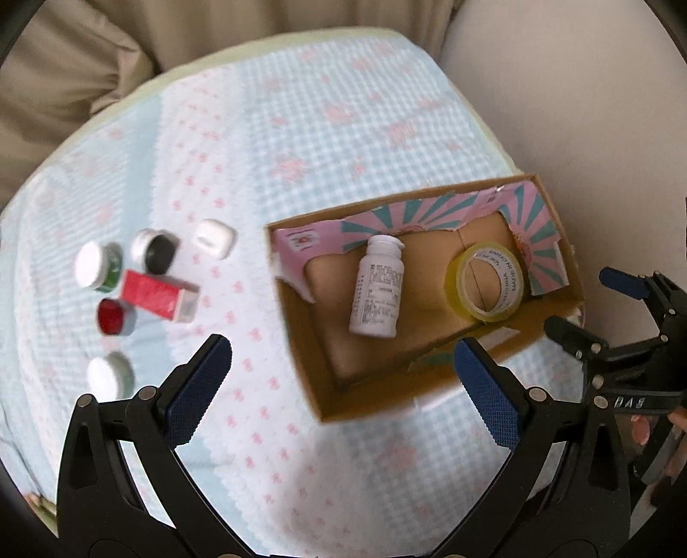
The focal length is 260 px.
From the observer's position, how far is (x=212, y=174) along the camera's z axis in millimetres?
329

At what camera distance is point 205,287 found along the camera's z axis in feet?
0.969

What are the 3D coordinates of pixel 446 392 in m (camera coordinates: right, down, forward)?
(0.084, 0.107, 0.187)

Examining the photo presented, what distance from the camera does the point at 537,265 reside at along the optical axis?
280 millimetres

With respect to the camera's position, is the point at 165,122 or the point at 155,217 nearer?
the point at 155,217

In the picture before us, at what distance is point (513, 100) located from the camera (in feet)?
1.477

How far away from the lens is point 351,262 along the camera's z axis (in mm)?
297

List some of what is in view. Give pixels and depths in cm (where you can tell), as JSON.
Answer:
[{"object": "white-lid green jar", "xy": [97, 266]}, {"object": "white earbud case", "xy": [214, 238], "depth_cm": 30.2}, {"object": "light blue checked cover", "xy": [300, 128], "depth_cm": 35.2}, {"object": "black-lid jar", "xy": [157, 253], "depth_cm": 27.7}, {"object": "yellow tape roll", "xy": [485, 281], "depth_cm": 30.0}, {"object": "red-lid jar", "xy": [112, 316]}]

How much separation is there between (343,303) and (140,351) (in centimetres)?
28.7

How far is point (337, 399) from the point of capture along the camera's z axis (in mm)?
226

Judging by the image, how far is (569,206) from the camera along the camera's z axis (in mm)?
420

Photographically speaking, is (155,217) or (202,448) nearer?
(202,448)

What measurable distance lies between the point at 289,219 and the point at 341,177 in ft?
0.493

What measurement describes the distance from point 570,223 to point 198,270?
2.339 feet

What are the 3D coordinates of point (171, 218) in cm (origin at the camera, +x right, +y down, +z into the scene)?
(-24.4, -6.3, 31.1)

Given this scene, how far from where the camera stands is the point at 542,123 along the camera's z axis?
0.404 metres

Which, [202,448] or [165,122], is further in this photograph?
[165,122]

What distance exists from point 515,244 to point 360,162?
24.3 cm
